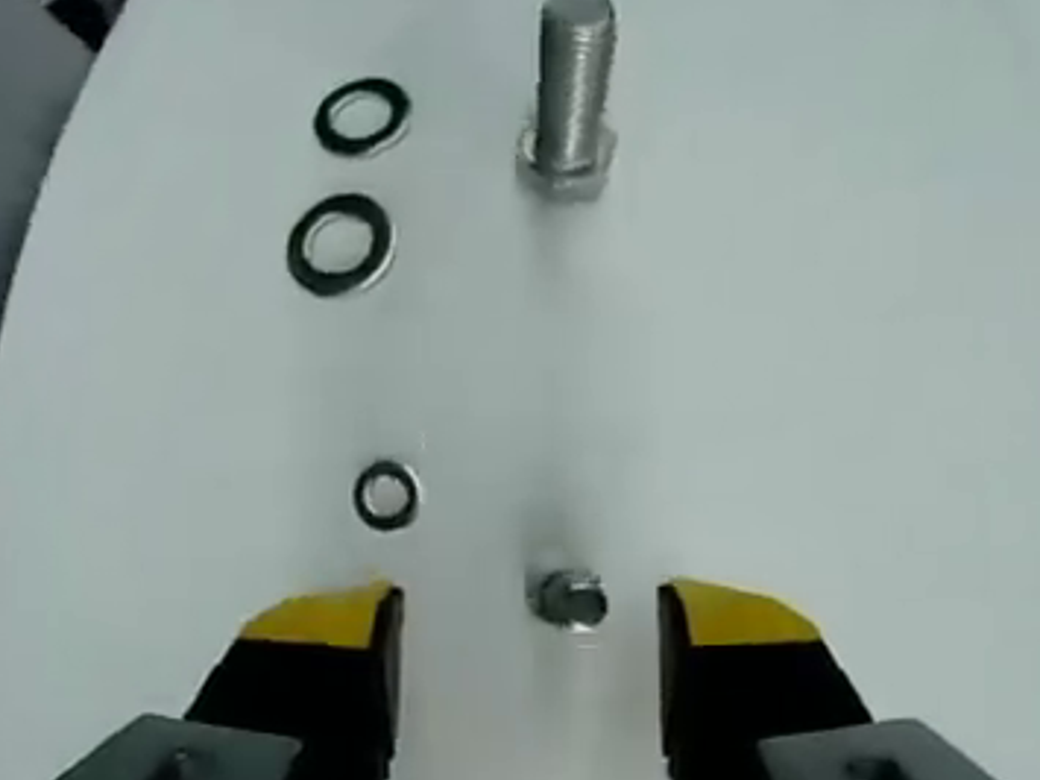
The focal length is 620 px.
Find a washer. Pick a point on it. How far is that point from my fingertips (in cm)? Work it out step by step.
Where the fingertips would meet: at (559, 567), depth ≈ 12.8 cm
Washer: at (382, 89), depth ≈ 21.4 cm
Forward = object depth - fingertip depth = 21.4 - 12.8 = 8.6 cm
Right of the fingertips ≈ -5.7 cm
Down from the fingertips ≈ -13.8 cm
Distance = √(forward² + right² + down²) = √(8.6² + (-5.7)² + (-13.8)²) = 17.2 cm
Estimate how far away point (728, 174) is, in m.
0.198
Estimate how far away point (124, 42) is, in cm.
24.3
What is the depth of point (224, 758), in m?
0.056
